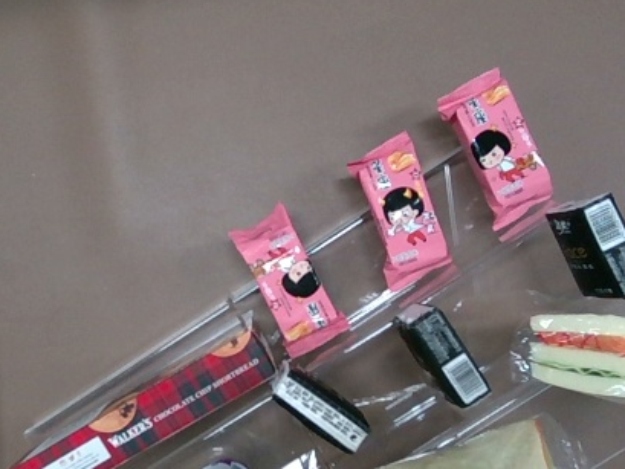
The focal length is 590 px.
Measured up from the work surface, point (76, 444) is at 0.111 m.
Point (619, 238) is 0.143 m above the work surface.
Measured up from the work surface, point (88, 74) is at 0.000 m.
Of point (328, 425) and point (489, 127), point (328, 425) is higher.
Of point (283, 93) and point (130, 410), point (283, 93) is lower.
